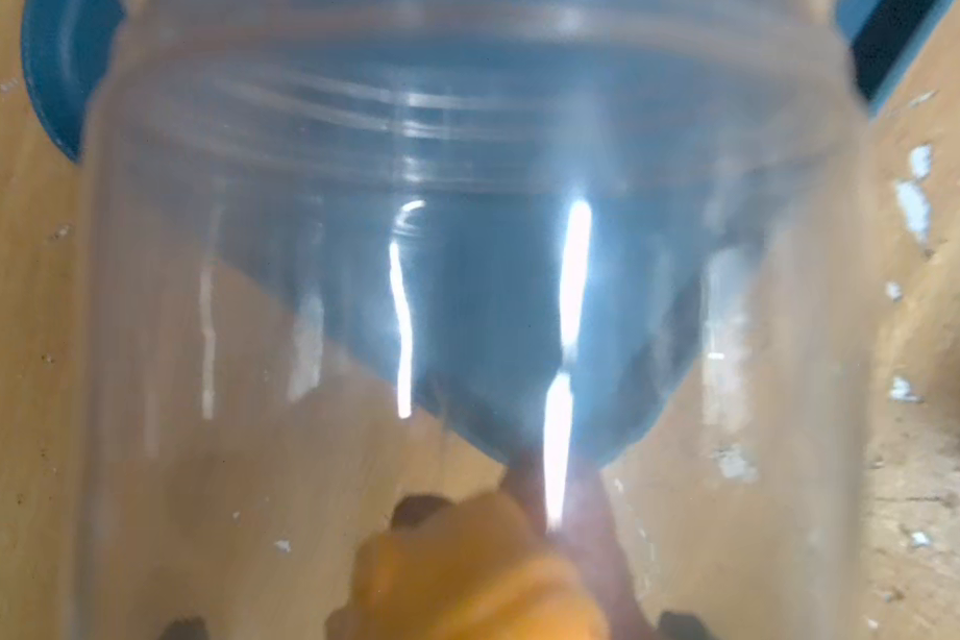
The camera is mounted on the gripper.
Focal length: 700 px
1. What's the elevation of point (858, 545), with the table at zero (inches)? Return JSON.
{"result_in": 0.0}
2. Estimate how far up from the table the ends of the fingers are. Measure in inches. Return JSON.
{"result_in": 4.2}
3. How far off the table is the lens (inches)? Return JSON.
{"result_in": 7.4}
